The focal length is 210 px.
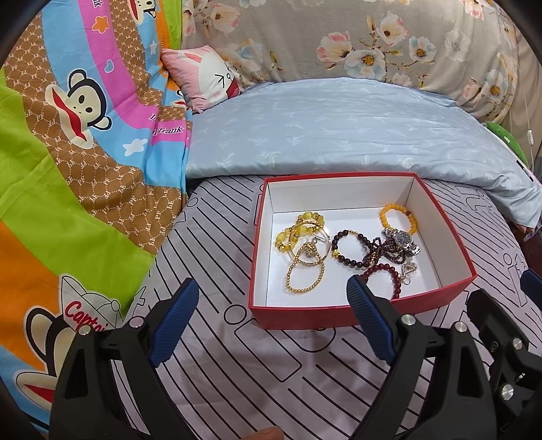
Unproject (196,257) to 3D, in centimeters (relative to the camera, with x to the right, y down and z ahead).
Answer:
(-10.4, 5.3, 27.7)

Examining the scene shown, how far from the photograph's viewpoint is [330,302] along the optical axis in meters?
0.209

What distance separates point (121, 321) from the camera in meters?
0.223

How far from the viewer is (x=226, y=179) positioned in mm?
409

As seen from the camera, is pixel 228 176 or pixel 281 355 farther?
pixel 228 176

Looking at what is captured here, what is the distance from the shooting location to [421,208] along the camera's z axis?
0.244m

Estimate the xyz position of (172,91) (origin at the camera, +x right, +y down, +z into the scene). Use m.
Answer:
(-0.384, -0.500, 0.631)

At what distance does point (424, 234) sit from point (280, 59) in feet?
3.348

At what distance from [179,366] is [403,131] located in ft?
2.137

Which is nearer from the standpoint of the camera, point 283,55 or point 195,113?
point 195,113

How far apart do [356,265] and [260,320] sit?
0.426 feet

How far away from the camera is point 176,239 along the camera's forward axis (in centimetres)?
30.7

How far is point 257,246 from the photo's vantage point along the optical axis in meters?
0.203

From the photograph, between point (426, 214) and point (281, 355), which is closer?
point (281, 355)

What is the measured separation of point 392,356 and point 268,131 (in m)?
0.497

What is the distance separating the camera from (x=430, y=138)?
40.1 cm

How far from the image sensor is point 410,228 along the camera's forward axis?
258 millimetres
